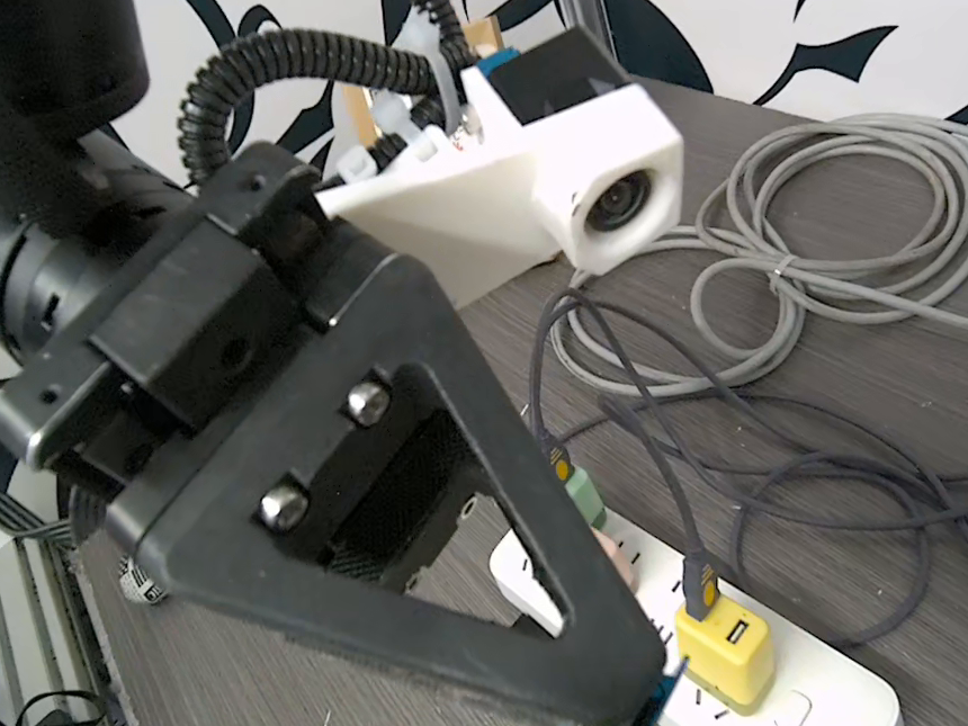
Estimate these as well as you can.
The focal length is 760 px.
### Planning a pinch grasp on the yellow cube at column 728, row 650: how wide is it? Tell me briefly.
About 4.9 cm across.

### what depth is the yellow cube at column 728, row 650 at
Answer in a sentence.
It's 32.7 cm away.

